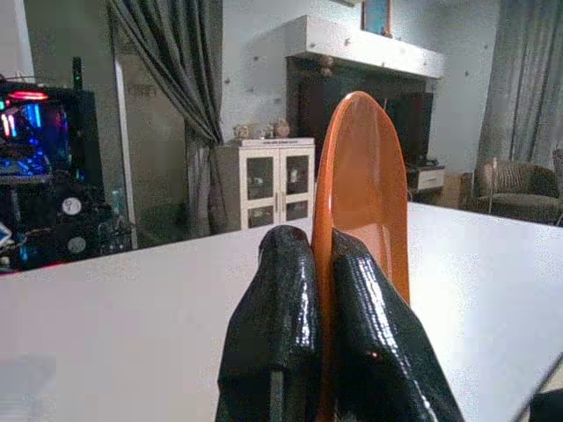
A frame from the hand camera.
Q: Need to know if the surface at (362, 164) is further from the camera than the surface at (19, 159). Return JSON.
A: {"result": false}
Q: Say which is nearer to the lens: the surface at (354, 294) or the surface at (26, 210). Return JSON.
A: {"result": "surface at (354, 294)"}
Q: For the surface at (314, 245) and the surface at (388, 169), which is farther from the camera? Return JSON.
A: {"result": "surface at (388, 169)"}
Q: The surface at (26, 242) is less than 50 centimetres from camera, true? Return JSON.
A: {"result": false}
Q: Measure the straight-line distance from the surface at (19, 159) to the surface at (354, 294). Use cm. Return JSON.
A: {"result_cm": 119.9}
